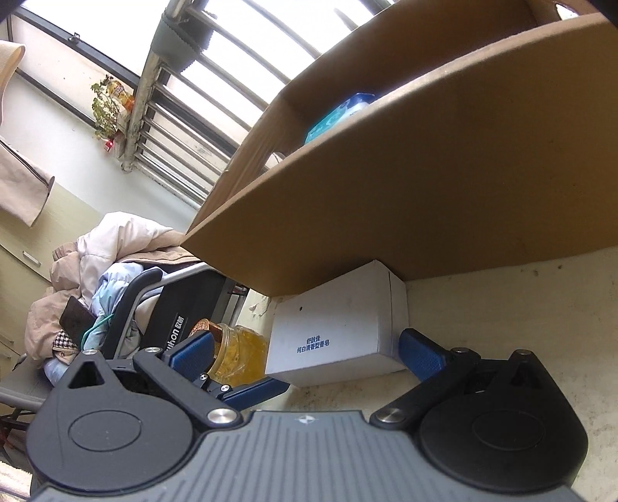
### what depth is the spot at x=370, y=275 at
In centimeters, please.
16.5

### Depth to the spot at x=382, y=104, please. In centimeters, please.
9.2

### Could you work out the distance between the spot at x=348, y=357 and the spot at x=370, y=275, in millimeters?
53

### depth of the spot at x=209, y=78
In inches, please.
27.7

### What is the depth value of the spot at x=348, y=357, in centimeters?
13.2

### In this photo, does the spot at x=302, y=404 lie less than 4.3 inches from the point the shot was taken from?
Nope

